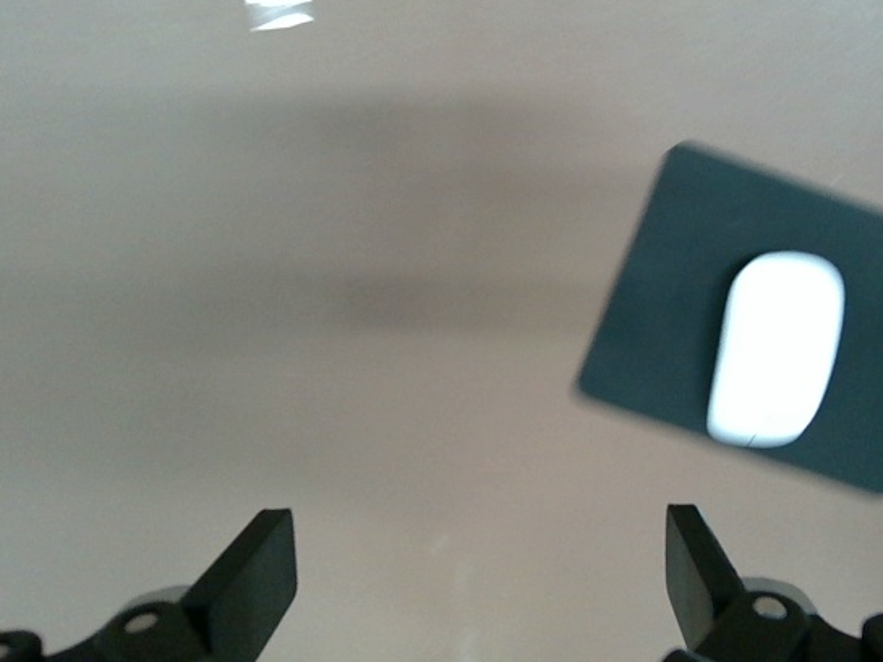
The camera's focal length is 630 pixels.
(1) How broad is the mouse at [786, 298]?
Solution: 0.060m.
